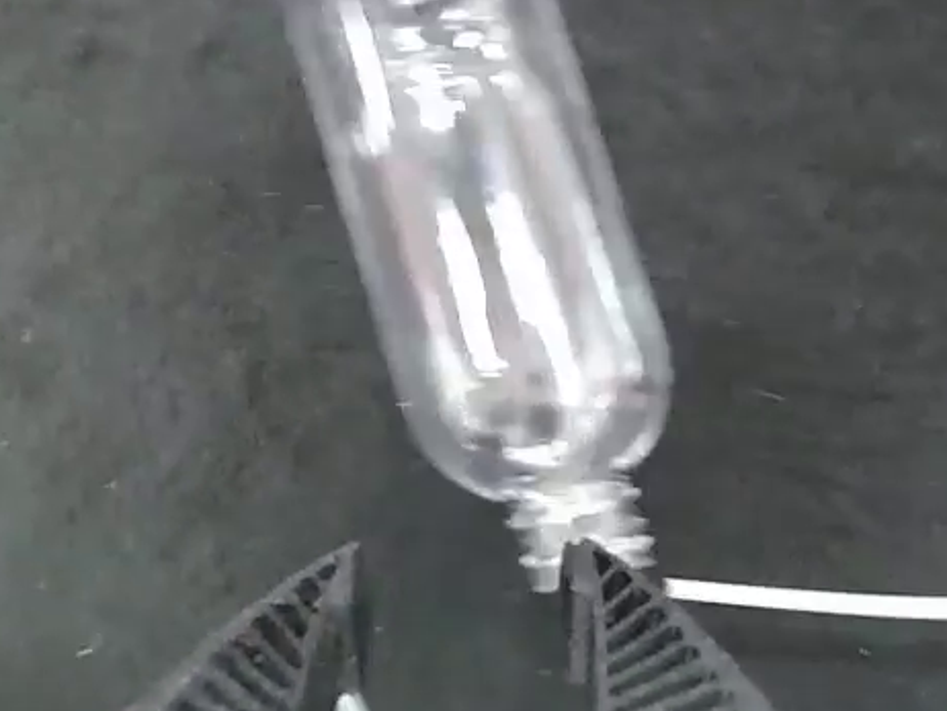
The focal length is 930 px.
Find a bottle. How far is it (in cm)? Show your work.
Pixel: (454, 164)
Edges: (370, 300), (626, 224)
Apparent size = √((626 − 370)² + (300 − 224)²) = 267 px
Real size ≈ 4.8 cm
Depth = focal length × real size / apparent size = 930 × 4.8 / 267 = 16.7 cm
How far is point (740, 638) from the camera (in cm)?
15.6
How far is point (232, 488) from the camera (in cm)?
16.9
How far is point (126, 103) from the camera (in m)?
0.179
